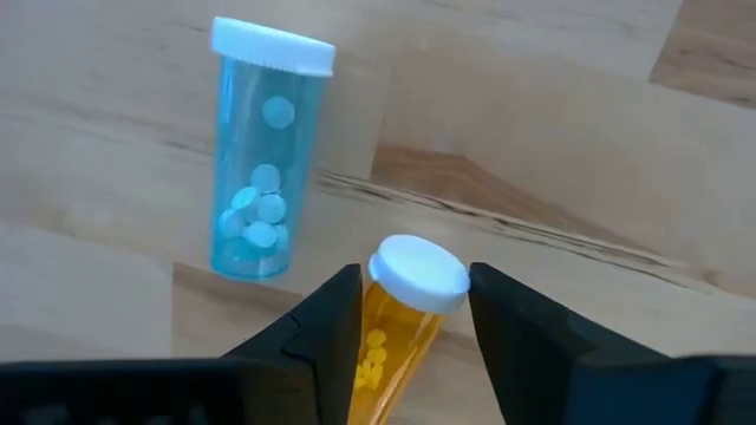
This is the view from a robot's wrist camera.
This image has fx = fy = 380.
Suppose a grasp at the current spot misses the blue bottle @ column 262, row 159. Seen from the camera, which side of the empty grasp is the blue bottle @ column 262, row 159 on, right or left?
Options: left | right
left
In the camera image, which one lacks the other on its right side: the blue bottle @ column 262, row 159 or the orange bottle @ column 396, row 325?
Options: the blue bottle | the orange bottle
the orange bottle
